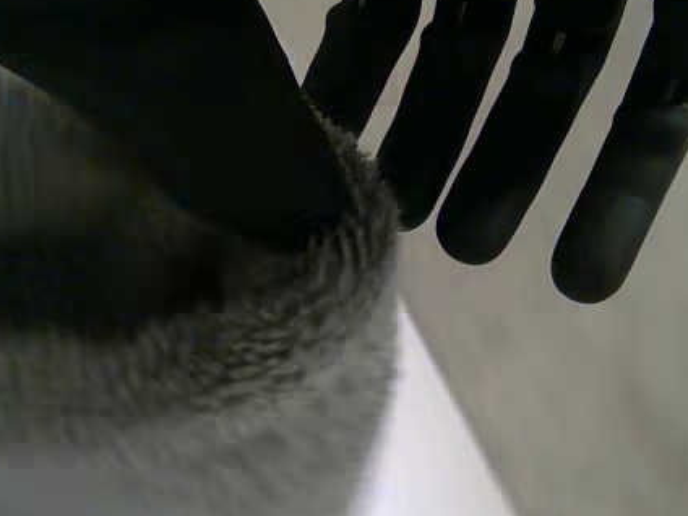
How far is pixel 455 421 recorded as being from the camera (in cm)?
57.9

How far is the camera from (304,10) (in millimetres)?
731

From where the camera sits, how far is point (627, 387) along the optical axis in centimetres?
58.4

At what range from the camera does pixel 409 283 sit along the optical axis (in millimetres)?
675

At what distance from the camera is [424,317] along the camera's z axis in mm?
663

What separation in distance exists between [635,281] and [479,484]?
0.24m

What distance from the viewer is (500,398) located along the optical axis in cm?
63.1

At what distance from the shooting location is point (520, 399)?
0.62 m

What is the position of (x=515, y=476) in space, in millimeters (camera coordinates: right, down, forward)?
(172, 219, 622)

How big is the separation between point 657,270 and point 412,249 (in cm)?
24.2

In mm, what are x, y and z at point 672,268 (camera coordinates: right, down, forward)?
(305, 10, 571)

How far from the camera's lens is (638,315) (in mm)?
582

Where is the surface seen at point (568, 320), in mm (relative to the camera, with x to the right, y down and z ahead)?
(219, 61, 607)

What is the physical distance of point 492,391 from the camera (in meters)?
0.64
